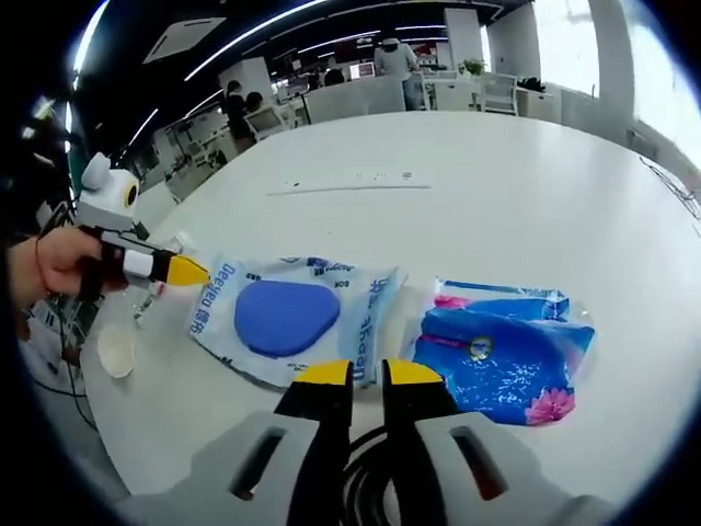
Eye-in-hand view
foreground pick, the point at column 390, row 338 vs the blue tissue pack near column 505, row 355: The blue tissue pack near column 505, row 355
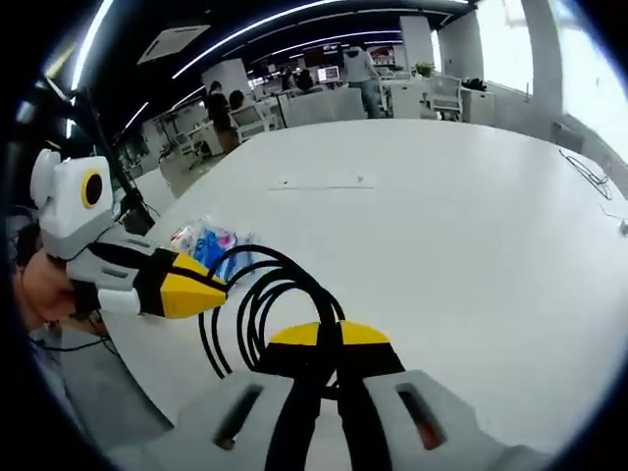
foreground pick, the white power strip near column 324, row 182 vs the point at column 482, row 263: The point at column 482, row 263
